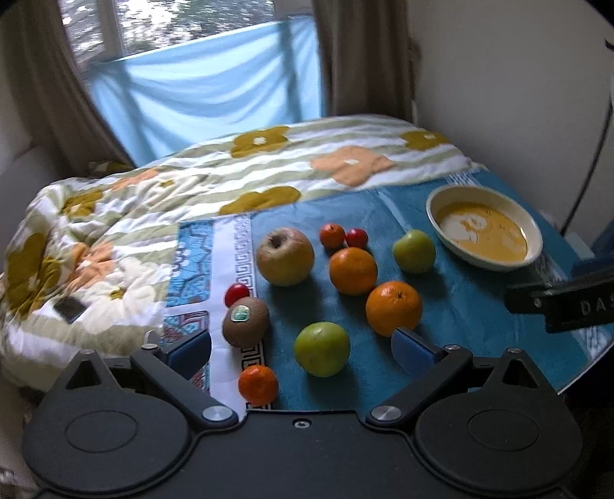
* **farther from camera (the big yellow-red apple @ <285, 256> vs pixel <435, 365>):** the big yellow-red apple @ <285, 256>
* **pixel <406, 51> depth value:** 1.131 metres
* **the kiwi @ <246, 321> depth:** 0.287 metres
